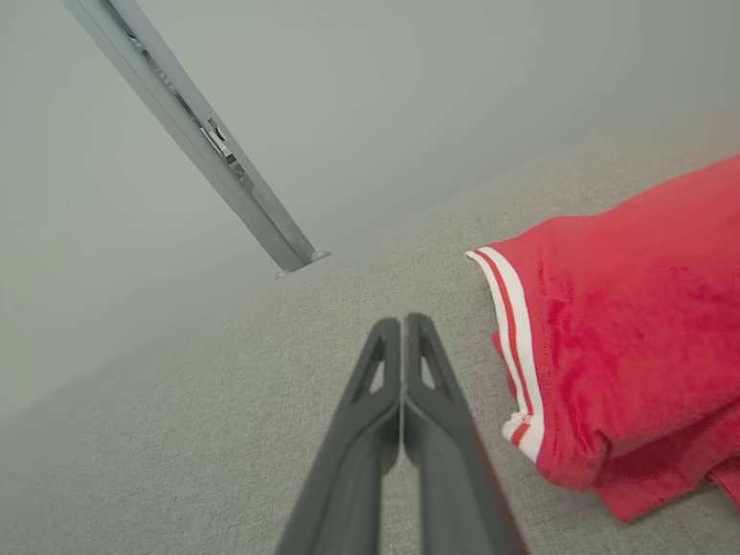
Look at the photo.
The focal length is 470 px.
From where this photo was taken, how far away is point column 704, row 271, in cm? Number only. 17.6
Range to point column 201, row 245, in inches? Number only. 31.8
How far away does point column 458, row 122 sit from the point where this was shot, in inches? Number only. 26.9
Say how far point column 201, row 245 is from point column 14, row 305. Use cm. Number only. 39.5
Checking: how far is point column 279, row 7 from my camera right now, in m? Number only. 0.614
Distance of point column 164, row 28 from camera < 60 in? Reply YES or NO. YES.
